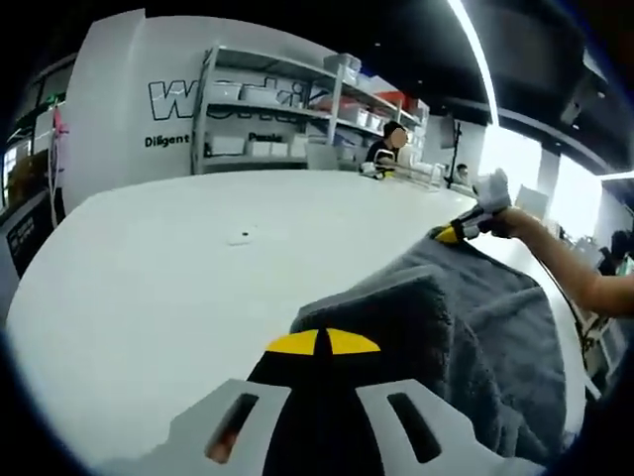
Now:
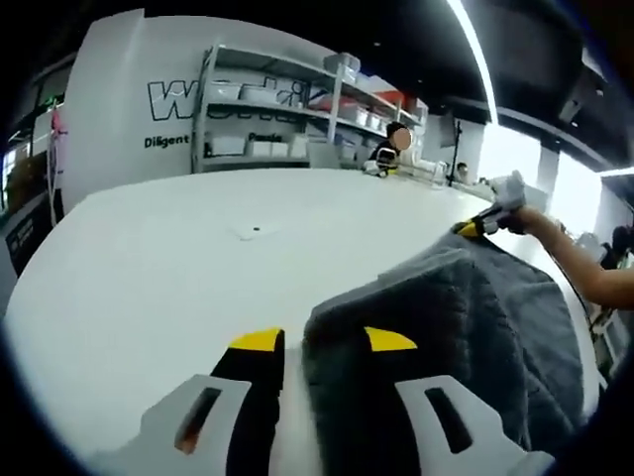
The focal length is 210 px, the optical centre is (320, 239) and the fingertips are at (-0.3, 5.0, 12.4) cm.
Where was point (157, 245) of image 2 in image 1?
[155, 249]
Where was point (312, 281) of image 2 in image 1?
[299, 285]
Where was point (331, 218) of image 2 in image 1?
[322, 223]
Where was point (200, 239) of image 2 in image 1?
[196, 243]
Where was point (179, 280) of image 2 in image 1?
[176, 283]
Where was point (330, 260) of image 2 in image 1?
[317, 265]
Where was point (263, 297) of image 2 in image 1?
[252, 300]
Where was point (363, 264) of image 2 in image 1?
[352, 267]
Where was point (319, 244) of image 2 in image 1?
[308, 249]
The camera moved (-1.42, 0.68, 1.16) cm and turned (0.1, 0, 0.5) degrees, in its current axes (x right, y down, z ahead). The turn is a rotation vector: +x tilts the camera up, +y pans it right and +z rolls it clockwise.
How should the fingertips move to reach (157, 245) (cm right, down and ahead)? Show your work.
Same point in image 1: (155, 249)
Lens distortion: too large to triangulate
Depth by eye ≈ 20.9 cm
Right of the camera ≈ -21.0 cm
Down from the camera ≈ 0.8 cm
Offset = (right, down, depth) - fingertips = (-21.0, 0.8, 20.9) - (-0.3, 5.0, 12.4) = (-20.7, -4.2, 8.5) cm
Would the fingertips close on that exact spot? no
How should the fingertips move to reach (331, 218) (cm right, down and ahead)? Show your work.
Same point in image 1: (322, 223)
Lens distortion: small
With the camera's turn undone = (322, 223) rotated by (-0.1, 0, -0.5) degrees = (322, 223)
Shift in x = 322 - 331 = -9 px, too small to triangulate
Depth by eye ≈ 36.5 cm
Right of the camera = (x - centre x) * depth / focal length = (331 - 320) * 36.5 / 210 = 1.9 cm
Down from the camera = (y - centre y) * depth / focal length = (218 - 239) * 36.5 / 210 = -3.6 cm
Offset = (right, down, depth) - fingertips = (1.9, -3.6, 36.5) - (-0.3, 5.0, 12.4) = (2.2, -8.6, 24.1) cm
Would the fingertips close on that exact spot? no
